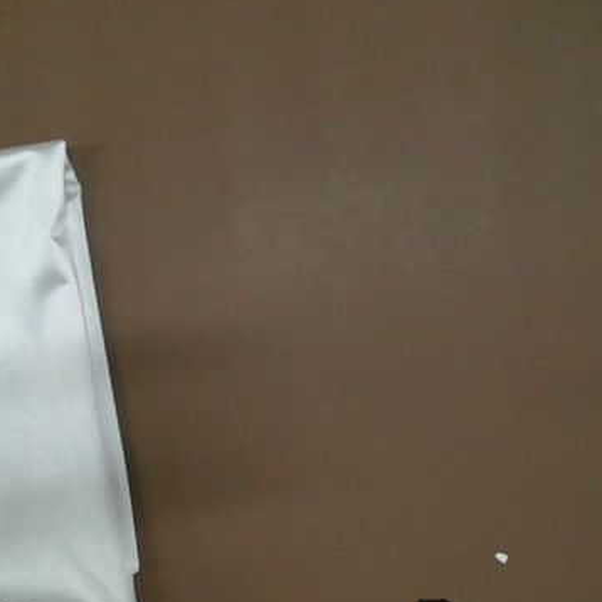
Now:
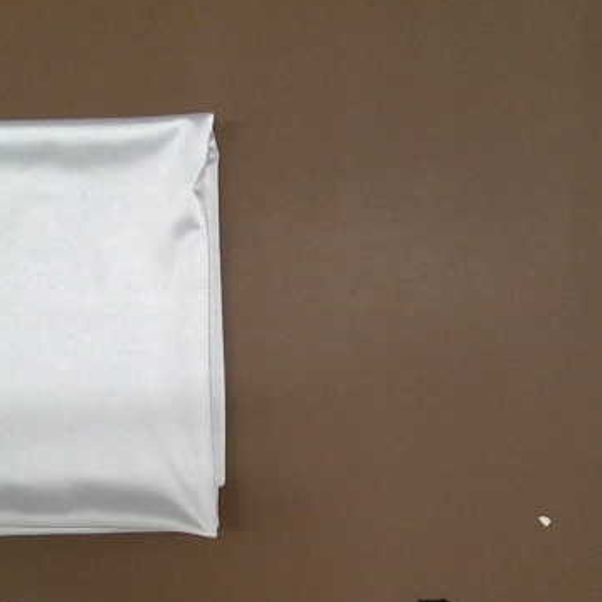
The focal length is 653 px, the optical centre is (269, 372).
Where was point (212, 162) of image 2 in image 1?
[73, 198]
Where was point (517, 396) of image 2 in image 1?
[456, 425]
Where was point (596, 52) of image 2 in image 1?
[506, 25]
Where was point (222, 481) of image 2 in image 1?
[136, 567]
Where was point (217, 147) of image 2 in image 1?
[77, 178]
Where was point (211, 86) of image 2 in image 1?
[58, 106]
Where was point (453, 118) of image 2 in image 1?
[351, 116]
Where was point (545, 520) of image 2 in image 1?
[502, 556]
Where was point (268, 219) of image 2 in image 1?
[149, 258]
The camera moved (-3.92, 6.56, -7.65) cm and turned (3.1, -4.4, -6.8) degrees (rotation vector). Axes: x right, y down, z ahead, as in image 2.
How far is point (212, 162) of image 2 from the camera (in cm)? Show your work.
Same point in image 1: (73, 198)
Lens distortion: small
Corrected for the turn = (73, 198) rotated by (-3.1, 4.4, 6.8) degrees = (148, 220)
Disparity in x = 148 - 212 = -64 px
Pixels from centre = 148 - 269 = -121 px
Depth = (focal length * move right - pixels from centre * move ahead) / disparity = (653 * (-3.92) - (-121) * (-7.65)) / (-64) = (-2559.76 - 925.65) / (-64) = -3485.41 / (-64) = 54.5 cm
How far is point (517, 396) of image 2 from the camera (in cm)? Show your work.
Same point in image 1: (456, 425)
Lens distortion: small
Corrected for the turn = (456, 425) rotated by (-3.1, 4.4, 6.8) degrees = (503, 488)
Disparity in y = 488 - 396 = 92 px
Pixels from centre = 488 - 372 = 116 px
Depth = (focal length * move down - pixels from centre * move ahead) / disparity = (653 * 6.56 - 116 * (-7.65)) / 92 = (4283.68 - (-887.4)) / 92 = 5171.08 / 92 = 56.2 cm
